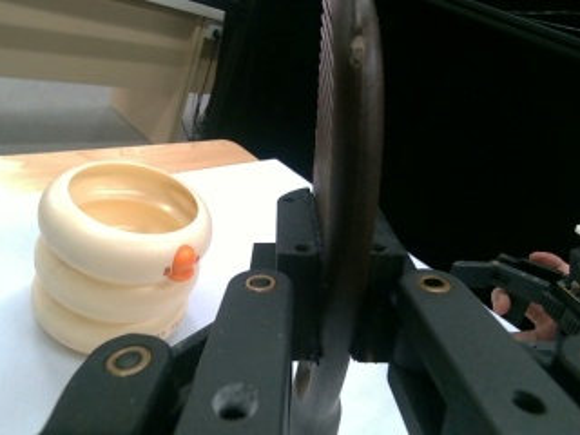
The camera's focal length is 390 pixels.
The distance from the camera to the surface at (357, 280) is 79 mm.
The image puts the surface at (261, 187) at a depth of 535 mm.
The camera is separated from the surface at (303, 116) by 1376 mm.
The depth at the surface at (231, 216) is 450 mm.
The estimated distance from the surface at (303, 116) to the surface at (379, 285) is 1343 mm.
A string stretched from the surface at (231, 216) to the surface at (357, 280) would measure 380 mm.
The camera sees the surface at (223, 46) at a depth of 1416 mm.
